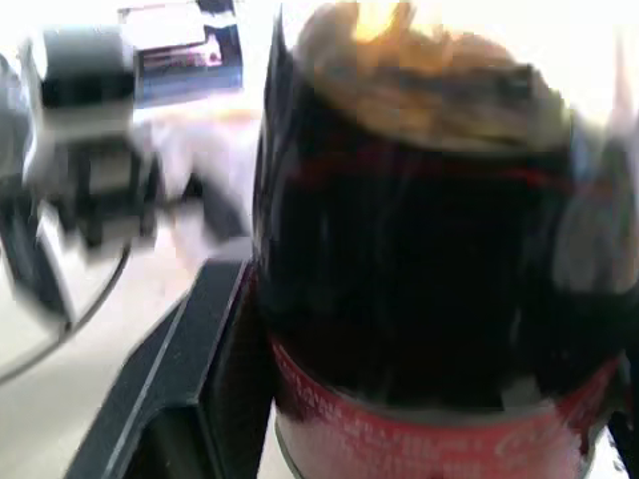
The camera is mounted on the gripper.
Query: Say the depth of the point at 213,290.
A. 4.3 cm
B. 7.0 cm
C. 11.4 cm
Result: B
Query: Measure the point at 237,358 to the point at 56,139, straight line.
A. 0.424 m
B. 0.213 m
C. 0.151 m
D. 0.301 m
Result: B
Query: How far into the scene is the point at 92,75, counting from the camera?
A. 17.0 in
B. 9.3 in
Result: B
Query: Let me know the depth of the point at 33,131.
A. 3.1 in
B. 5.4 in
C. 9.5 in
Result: C
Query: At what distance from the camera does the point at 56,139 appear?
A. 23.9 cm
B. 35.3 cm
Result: A
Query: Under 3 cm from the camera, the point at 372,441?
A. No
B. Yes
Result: A
